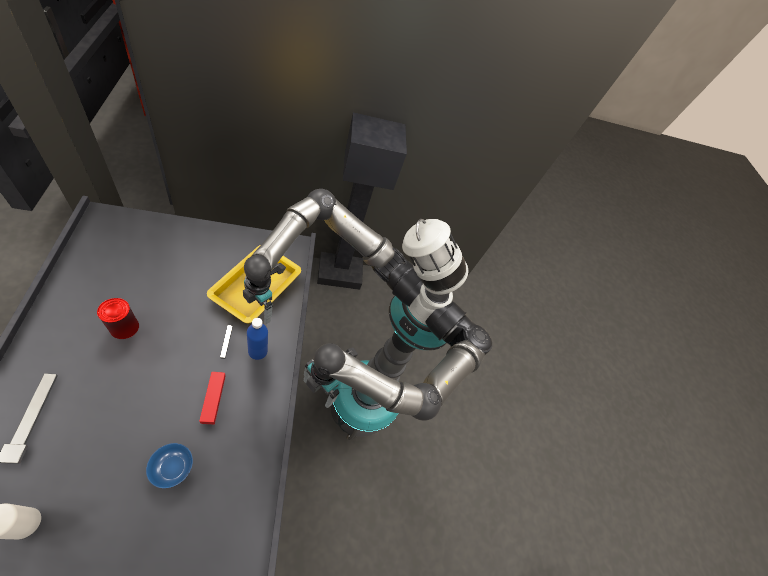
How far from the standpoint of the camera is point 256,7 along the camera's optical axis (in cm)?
151.0

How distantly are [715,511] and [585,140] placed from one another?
3.876 m

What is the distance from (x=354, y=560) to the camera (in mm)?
1921

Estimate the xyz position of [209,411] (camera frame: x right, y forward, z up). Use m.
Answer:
(-0.575, 1.302, -0.407)

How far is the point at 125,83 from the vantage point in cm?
328.4

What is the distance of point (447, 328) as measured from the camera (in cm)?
116.7

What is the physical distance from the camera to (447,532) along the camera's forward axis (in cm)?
208.9

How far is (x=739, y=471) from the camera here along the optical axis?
275.3cm

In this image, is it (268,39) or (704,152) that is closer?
(268,39)

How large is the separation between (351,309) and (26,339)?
166.7cm

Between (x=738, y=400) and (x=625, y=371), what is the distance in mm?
1008

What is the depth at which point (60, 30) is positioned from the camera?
2.283m

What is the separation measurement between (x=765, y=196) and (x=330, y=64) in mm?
6201

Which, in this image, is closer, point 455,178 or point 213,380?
point 213,380

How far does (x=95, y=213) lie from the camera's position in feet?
5.317

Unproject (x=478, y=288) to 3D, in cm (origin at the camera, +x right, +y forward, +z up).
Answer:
(73.0, 305.1, -0.4)

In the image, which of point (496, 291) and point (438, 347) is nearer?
point (438, 347)

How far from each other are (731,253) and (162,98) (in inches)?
208.75

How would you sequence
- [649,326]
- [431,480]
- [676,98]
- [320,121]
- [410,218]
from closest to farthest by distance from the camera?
[320,121] < [431,480] < [410,218] < [649,326] < [676,98]

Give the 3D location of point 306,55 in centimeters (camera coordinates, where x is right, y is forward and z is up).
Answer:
(-32.5, 165.8, 97.5)

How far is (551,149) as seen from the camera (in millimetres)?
2054

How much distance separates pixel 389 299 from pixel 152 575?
6.457 ft

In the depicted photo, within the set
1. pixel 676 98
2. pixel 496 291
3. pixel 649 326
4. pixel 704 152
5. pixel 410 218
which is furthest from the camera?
pixel 704 152
